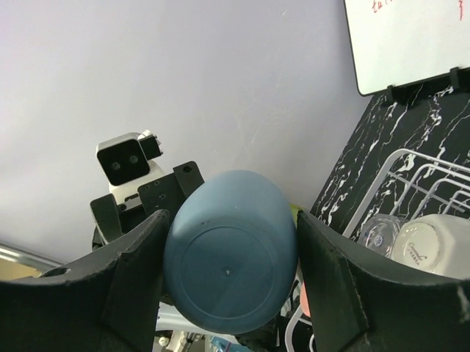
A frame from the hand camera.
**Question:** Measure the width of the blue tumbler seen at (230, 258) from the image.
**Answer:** Around 5.3 cm across.

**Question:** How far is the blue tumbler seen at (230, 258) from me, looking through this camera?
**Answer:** That's 10.9 cm.

